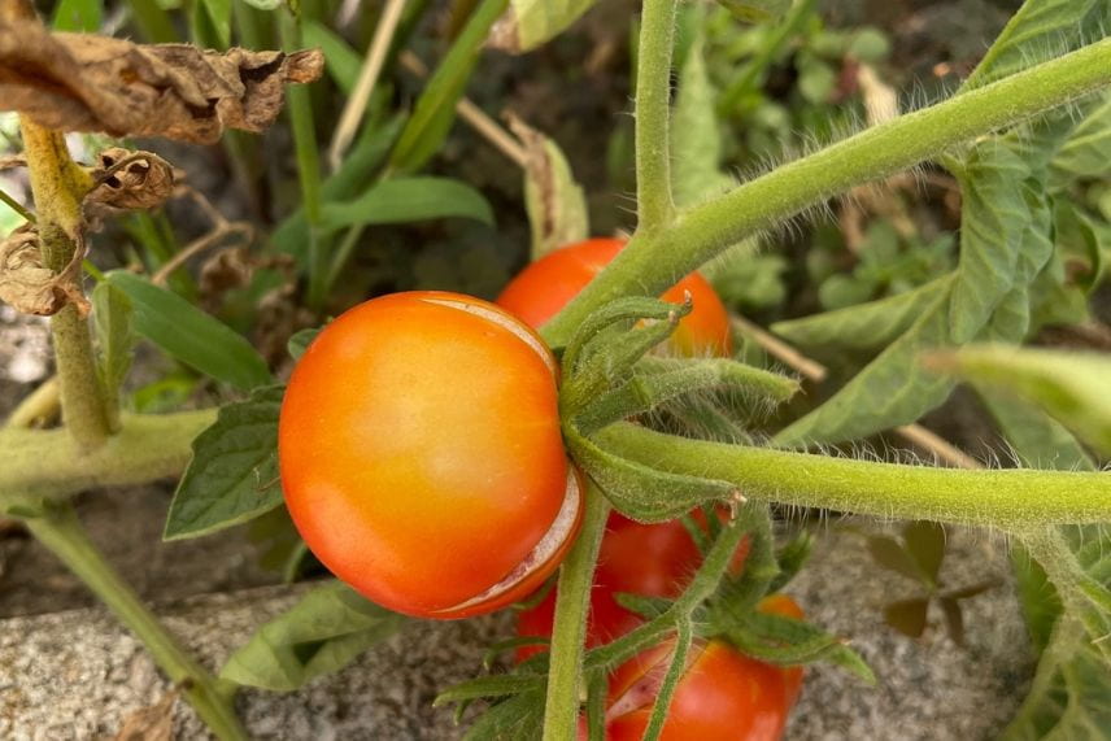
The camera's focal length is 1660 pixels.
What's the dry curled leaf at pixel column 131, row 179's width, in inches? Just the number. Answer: 0.6
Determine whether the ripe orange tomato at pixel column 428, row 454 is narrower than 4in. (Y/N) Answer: Y
